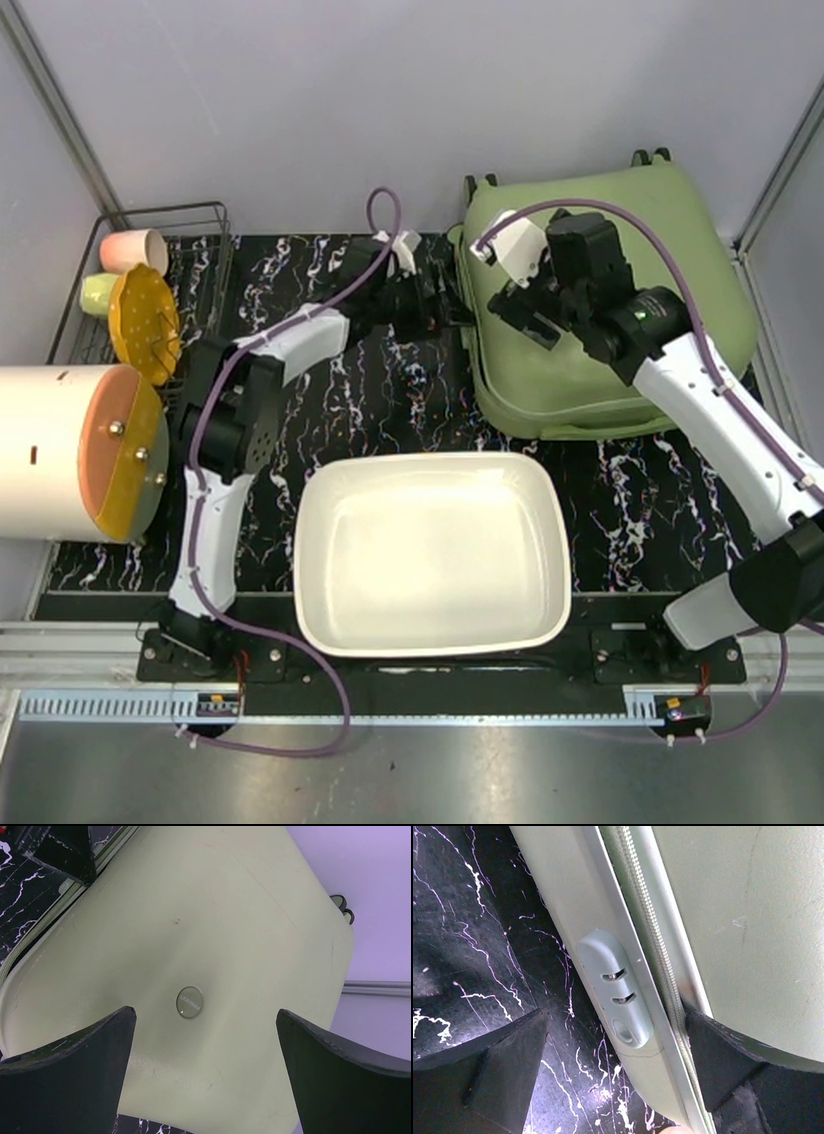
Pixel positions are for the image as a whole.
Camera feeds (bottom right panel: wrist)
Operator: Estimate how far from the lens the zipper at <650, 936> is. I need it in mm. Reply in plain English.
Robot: The zipper at <650, 936> has a depth from the camera of 123 mm.
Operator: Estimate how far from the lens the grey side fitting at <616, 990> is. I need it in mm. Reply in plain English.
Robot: The grey side fitting at <616, 990> has a depth from the camera of 137 mm.
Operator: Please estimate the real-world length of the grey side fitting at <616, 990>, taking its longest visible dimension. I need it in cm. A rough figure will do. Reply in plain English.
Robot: The real-world length of the grey side fitting at <616, 990> comes to approximately 8 cm.
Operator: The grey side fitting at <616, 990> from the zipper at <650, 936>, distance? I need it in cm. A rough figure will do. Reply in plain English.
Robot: The zipper at <650, 936> lies at a distance from the grey side fitting at <616, 990> of about 3 cm.
